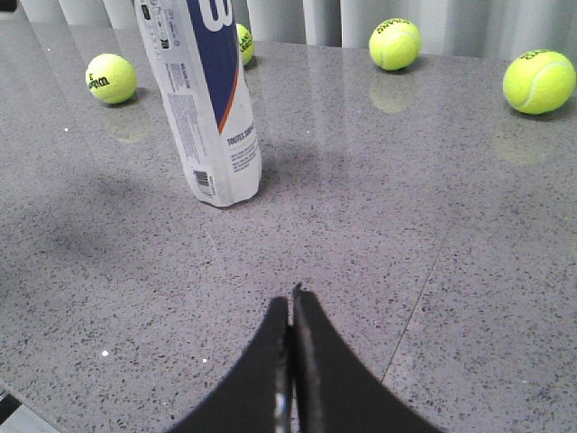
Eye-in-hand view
[request] What's the camera depth reading for the spot at pixel (123, 308)? [cm]
[reply] 33.7 cm
[request] Please tell me the depth of the spot at pixel (369, 172) as seen from the camera. [cm]
[reply] 43.9 cm
[request] What distance is the spot at pixel (154, 62) from the camera at? [cm]
[reply] 33.5 cm
